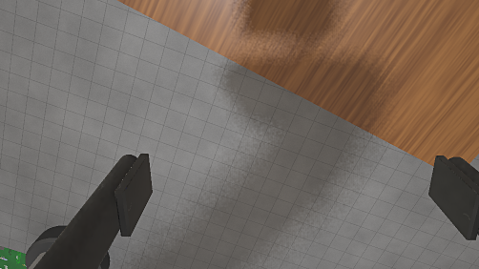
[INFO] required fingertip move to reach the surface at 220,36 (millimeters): left: 40, up: 7, forward: 209
